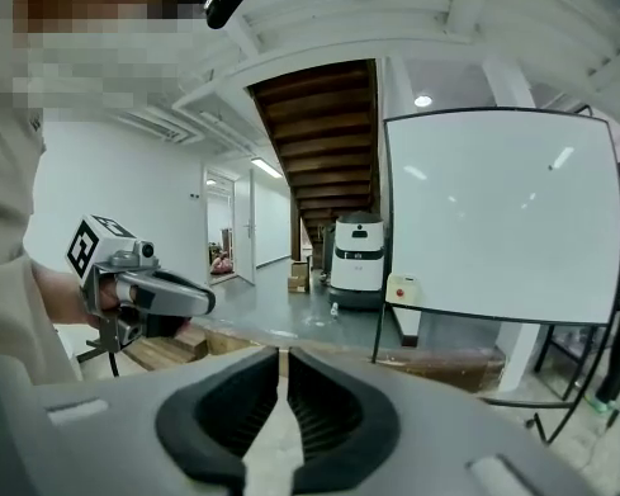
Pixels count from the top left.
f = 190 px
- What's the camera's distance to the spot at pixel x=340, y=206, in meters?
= 3.186
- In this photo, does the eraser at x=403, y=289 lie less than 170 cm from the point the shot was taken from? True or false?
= true
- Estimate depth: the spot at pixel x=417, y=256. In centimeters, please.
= 81.7
